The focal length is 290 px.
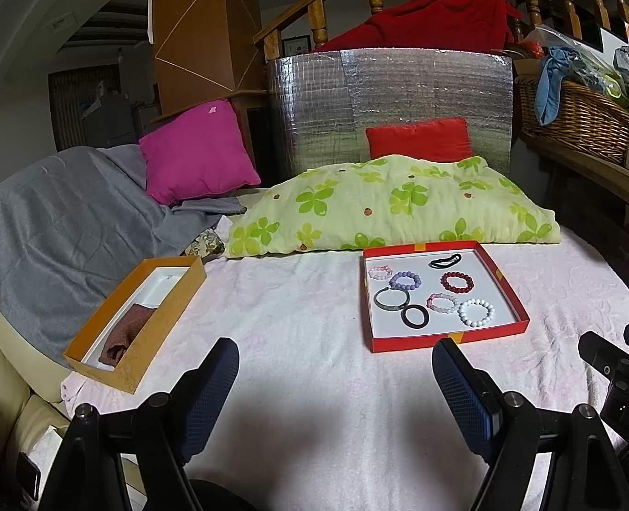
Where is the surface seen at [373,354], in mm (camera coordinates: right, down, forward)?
(88, 147, 402)

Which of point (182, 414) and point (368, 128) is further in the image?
point (368, 128)

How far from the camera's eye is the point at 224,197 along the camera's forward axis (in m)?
0.906

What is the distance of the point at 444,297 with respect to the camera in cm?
46.7

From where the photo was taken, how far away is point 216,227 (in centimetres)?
82.7

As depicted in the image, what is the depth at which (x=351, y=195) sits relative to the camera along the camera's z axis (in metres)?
0.678

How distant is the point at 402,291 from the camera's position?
1.648 feet

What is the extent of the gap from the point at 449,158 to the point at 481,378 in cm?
108.8

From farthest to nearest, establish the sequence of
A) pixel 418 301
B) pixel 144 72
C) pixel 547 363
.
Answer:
pixel 144 72, pixel 418 301, pixel 547 363

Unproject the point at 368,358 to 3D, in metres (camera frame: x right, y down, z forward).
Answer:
(0.079, 0.152, 0.395)

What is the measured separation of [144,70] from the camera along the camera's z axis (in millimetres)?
3375

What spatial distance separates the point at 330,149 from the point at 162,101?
77.0 centimetres

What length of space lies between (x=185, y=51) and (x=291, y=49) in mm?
3599

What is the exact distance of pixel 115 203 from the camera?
68.7 centimetres

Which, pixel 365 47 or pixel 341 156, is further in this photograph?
pixel 341 156

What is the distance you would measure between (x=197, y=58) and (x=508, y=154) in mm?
1311

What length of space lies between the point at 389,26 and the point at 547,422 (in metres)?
1.235

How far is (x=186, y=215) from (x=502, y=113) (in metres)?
1.210

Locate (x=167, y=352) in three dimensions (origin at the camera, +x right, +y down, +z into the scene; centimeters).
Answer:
(-27.8, 17.8, 46.2)

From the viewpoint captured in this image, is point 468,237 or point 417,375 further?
point 468,237

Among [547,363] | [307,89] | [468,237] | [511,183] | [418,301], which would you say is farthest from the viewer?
[307,89]

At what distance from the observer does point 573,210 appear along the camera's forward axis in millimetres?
842

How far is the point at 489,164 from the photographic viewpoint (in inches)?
39.10
